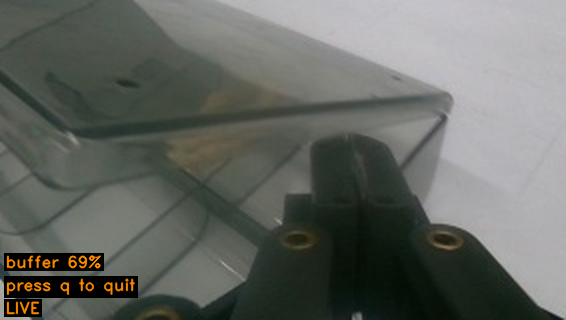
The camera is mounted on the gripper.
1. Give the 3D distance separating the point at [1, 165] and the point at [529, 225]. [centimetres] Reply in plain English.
Around 23.4 cm, point to point.
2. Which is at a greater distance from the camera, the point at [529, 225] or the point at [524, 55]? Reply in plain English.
The point at [524, 55], it's more distant.
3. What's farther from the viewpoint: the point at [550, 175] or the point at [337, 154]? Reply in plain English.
The point at [550, 175] lies farther out.
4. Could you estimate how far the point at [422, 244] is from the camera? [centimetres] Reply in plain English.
The point at [422, 244] sits about 6.9 cm away.
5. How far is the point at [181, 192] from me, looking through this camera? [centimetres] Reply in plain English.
Around 18.6 cm.
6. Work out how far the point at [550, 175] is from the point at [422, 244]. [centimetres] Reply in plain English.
Roughly 13.2 cm.
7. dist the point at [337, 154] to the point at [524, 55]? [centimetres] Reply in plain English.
It comes to 17.9 cm.
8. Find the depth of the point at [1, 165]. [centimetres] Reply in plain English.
21.5 cm from the camera.
